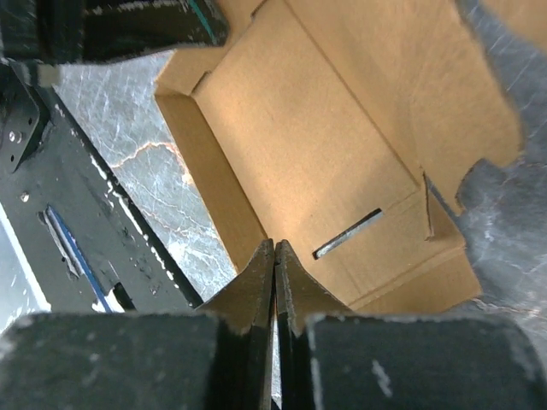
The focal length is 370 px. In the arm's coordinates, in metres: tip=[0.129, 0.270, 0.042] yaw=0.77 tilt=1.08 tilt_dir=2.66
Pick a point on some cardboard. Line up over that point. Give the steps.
Cardboard: at (344, 107)
Where the gripper would land: (308, 246)
Error right in the picture ≈ 0.021 m
Error up in the picture ≈ 0.063 m
Picture right, in the arm's axes = (cos(yaw), sin(yaw)) = (cos(0.77), sin(0.77)) = (0.718, 0.696)
Picture up, in the arm's axes = (-sin(yaw), cos(yaw)) = (-0.696, 0.718)
Move = error right × picture right + error up × picture up = 0.021 × (0.718, 0.696) + 0.063 × (-0.696, 0.718) = (-0.029, 0.060) m
Goal = tip + move = (0.129, 0.270) + (-0.029, 0.060) = (0.100, 0.330) m
Length of the move = √((-0.029)² + 0.060²) = 0.067 m
Lined up to begin with (within 0.02 m)? 0.067 ≥ 0.02, so no
